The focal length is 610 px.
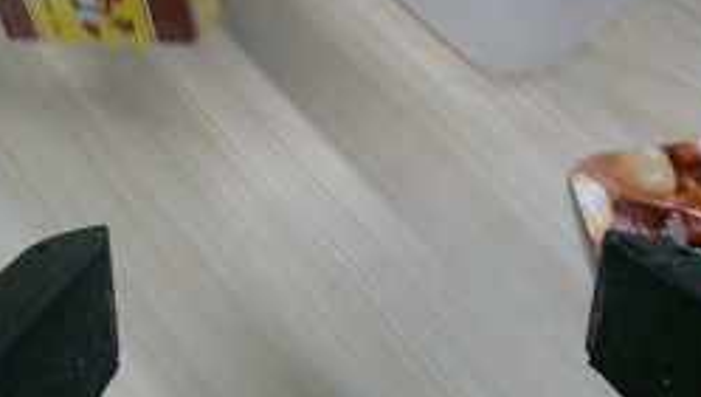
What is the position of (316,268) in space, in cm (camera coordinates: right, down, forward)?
(-1.0, 2.0, 17.7)

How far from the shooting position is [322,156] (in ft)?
0.632

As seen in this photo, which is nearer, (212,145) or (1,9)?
(1,9)

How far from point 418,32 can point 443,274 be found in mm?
87

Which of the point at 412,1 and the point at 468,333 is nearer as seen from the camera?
the point at 468,333

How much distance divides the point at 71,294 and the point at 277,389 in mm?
103

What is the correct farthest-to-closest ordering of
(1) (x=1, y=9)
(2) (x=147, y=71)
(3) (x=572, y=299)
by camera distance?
(2) (x=147, y=71), (3) (x=572, y=299), (1) (x=1, y=9)

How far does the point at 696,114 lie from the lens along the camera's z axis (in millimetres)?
208

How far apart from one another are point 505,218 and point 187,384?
0.104 m

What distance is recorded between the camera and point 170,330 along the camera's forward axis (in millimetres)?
167

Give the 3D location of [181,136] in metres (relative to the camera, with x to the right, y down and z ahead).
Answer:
(-0.054, -0.020, 0.192)

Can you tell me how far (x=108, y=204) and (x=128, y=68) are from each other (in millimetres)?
50

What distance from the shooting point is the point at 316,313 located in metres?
0.172

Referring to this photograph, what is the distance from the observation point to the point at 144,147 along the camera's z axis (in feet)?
0.623

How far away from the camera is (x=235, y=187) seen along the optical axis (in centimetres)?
18.6

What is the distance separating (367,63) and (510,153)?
55 mm

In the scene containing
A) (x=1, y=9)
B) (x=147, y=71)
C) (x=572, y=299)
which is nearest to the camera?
(x=1, y=9)

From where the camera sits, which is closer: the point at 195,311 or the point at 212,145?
the point at 195,311

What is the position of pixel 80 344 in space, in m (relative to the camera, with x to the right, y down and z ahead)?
(-0.033, 0.018, 0.071)

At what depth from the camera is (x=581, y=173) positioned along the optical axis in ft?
0.634

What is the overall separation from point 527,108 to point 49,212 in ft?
0.506

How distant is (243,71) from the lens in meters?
0.204

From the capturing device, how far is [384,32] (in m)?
0.214
